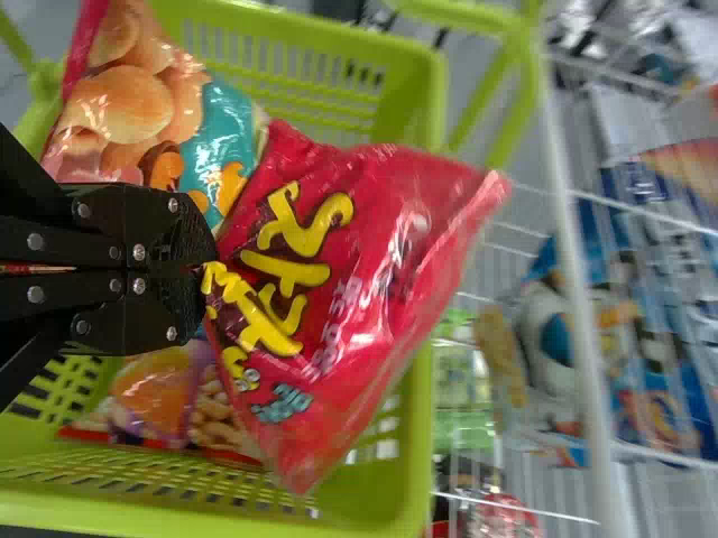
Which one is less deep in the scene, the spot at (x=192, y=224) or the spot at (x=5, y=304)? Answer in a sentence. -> That's the spot at (x=5, y=304).
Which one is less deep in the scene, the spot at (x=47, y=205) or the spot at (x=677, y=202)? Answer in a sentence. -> That's the spot at (x=47, y=205).
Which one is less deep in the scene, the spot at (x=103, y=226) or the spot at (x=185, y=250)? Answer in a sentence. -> That's the spot at (x=103, y=226).
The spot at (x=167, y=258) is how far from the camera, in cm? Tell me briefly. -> Approximately 14.6 centimetres.
